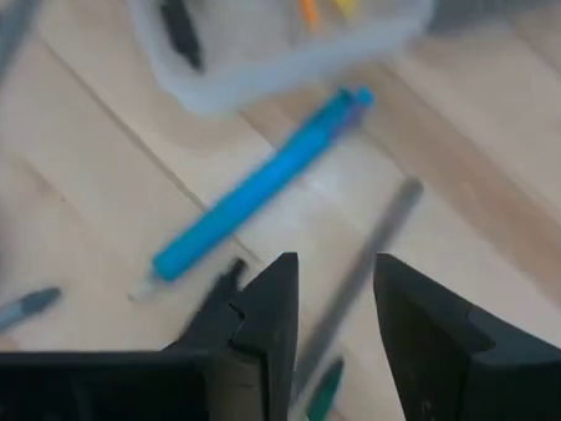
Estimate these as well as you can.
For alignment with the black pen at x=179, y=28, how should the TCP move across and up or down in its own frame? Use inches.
left: 2.7 in, then up: 2.6 in
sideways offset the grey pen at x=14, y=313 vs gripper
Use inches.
left: 5.0 in
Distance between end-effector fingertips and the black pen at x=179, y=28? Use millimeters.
154 mm
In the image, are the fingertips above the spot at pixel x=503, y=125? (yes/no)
no
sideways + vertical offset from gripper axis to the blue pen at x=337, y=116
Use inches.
right: 0.3 in, then up: 0.9 in
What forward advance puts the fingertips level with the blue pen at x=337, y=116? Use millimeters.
104 mm
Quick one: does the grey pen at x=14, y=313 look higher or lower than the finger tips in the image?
lower
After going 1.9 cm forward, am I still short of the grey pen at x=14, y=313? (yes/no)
yes
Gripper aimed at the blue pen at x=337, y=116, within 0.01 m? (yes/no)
no
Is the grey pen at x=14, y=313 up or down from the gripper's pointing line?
down
